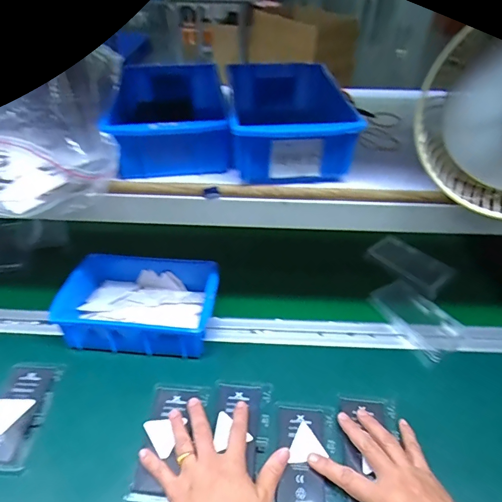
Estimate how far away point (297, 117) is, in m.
0.44
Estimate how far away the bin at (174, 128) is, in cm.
47.9
